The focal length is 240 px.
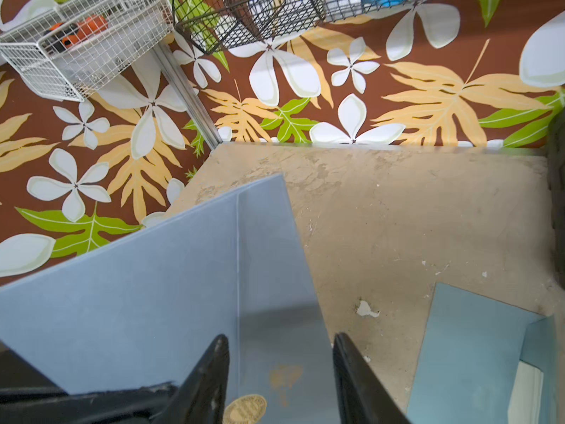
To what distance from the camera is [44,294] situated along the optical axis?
0.079 meters

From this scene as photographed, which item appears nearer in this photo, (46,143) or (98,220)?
(46,143)

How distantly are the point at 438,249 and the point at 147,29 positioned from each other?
2.081ft

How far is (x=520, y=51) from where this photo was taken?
0.352 metres

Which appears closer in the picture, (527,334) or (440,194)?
(527,334)

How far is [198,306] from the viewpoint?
0.332ft

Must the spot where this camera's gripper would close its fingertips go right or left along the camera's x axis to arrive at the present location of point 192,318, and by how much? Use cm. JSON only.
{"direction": "left", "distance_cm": 3.8}

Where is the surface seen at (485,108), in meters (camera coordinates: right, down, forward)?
(0.358, -0.170, 0.426)

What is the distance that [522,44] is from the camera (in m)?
0.346

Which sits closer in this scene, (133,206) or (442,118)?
(442,118)

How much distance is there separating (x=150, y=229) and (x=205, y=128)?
0.764 meters

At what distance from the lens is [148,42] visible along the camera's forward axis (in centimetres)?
45.8

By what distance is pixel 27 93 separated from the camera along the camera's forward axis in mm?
438

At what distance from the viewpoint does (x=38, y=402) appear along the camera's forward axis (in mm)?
93

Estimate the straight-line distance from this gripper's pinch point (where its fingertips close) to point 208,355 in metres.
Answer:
0.029

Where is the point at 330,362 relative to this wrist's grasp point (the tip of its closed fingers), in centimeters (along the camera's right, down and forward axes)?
(2.8, 2.9, 4.1)

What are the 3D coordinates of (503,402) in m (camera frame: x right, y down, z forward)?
(0.234, 0.189, 0.256)

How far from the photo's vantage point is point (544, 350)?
26.9 cm

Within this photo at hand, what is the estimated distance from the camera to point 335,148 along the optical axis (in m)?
0.580

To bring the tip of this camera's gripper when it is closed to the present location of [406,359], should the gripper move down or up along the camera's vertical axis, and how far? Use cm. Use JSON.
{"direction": "down", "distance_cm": 12.4}

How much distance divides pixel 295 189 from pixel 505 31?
1.320 feet

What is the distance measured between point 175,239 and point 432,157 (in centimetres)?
52.2

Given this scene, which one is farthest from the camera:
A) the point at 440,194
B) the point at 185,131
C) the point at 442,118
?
the point at 185,131

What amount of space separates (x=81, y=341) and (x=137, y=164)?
0.648m

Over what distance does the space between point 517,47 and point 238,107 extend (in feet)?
1.891

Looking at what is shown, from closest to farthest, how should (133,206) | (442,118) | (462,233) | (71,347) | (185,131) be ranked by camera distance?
(71,347) < (462,233) < (442,118) < (133,206) < (185,131)

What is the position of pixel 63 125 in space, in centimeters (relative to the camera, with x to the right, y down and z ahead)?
(-46.0, -16.9, 48.8)
